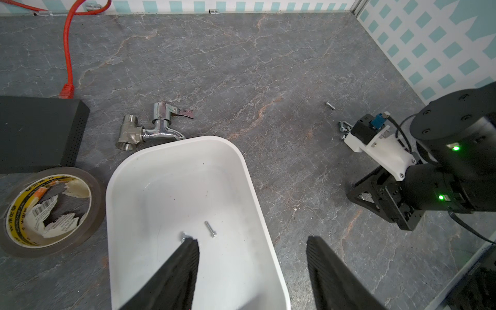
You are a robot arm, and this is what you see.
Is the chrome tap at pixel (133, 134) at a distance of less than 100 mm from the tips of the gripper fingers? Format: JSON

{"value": false}

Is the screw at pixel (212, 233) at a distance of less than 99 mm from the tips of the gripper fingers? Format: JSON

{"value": false}

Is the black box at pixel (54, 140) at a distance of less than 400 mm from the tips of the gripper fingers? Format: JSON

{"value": true}

